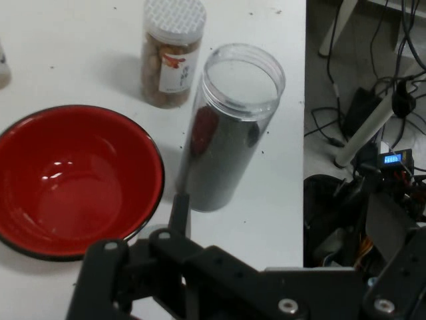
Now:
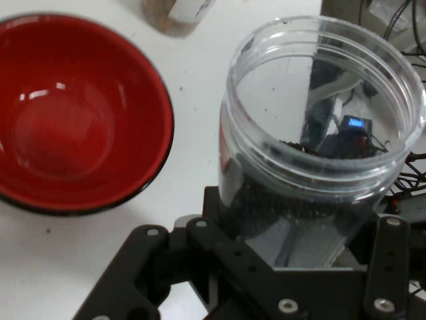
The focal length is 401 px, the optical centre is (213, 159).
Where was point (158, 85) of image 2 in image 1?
[147, 143]
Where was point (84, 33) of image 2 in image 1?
[84, 117]
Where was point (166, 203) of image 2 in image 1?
hidden
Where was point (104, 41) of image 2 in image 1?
[100, 120]
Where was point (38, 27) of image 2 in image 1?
[47, 120]
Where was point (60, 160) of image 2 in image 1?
[81, 223]
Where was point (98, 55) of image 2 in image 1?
[99, 132]
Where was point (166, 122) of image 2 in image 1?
[157, 171]
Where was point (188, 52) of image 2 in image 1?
[185, 117]
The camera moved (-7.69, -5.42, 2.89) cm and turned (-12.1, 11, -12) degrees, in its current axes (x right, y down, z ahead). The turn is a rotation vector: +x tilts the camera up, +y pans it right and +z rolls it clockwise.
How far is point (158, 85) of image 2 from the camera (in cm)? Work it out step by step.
Same point in image 1: (147, 143)
Lens distortion: small
Corrected for the turn = (147, 143) rotated by (12.1, -11, 12) degrees = (75, 30)
Parallax in x = 75 - 158 = -83 px
Pixels from centre = 75 - 213 = -138 px
Depth = (focal length * move right - pixels from centre * move ahead) / parallax = (401 * (-7.69) - (-138) * 2.89) / (-83) = (-3083.69 - (-398.82)) / (-83) = -2684.87 / (-83) = 32.3 cm
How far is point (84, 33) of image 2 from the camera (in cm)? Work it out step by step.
Same point in image 1: (84, 117)
Lens distortion: small
Corrected for the turn = (84, 117) rotated by (12.1, -11, 12) degrees = (6, -19)
Parallax in x = 6 - 84 = -78 px
Pixels from centre = 6 - 213 = -207 px
Depth = (focal length * move right - pixels from centre * move ahead) / parallax = (401 * (-7.69) - (-207) * 2.89) / (-78) = (-3083.69 - (-598.23)) / (-78) = -2485.46 / (-78) = 31.9 cm
